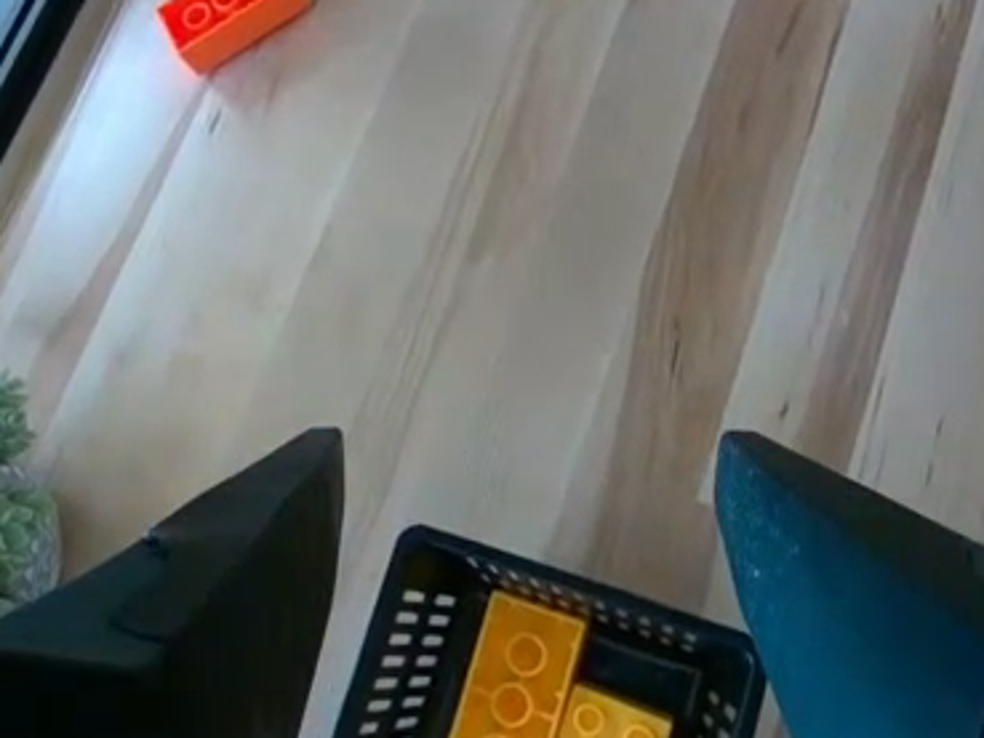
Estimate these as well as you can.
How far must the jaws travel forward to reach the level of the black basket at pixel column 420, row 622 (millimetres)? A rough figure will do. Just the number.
137

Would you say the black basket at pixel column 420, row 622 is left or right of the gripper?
left

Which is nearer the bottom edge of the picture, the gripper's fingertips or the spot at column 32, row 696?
the spot at column 32, row 696

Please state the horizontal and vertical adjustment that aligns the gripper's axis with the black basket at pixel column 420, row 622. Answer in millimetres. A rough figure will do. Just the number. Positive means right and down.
[-26, 133]

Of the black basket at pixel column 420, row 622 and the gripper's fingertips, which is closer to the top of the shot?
the gripper's fingertips

